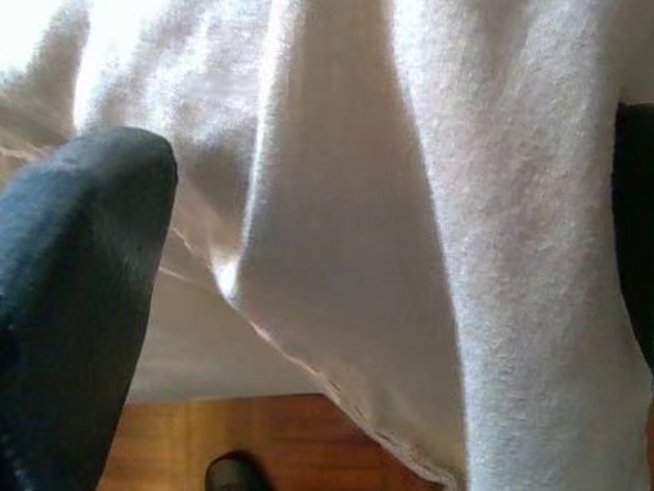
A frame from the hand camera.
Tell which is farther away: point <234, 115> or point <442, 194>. point <234, 115>
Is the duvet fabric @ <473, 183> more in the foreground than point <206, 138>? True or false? true
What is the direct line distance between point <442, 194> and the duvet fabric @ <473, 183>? approx. 0.2 inches
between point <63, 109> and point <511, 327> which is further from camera point <63, 109>
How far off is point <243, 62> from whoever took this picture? approx. 3.5 inches
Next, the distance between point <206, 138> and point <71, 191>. approx. 1.3 inches
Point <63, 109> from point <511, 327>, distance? approx. 3.5 inches
